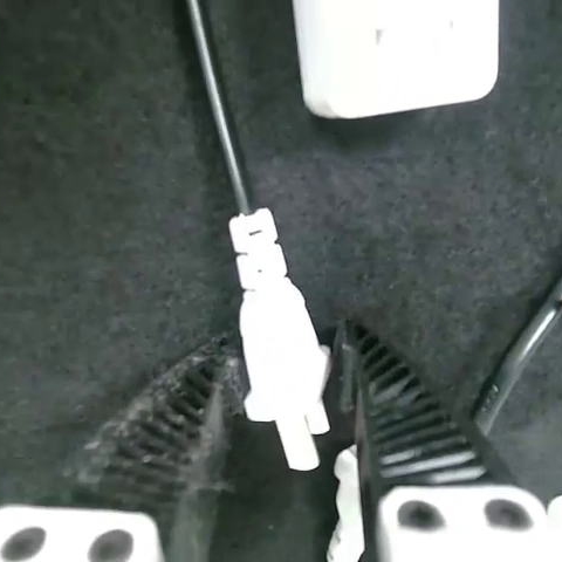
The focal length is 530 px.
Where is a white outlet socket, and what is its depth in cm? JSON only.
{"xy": [397, 53], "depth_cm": 8.4}
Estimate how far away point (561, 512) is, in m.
0.16
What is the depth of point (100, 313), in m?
0.11
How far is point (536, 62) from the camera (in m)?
0.11
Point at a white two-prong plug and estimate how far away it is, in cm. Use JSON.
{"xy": [276, 345], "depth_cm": 11.0}
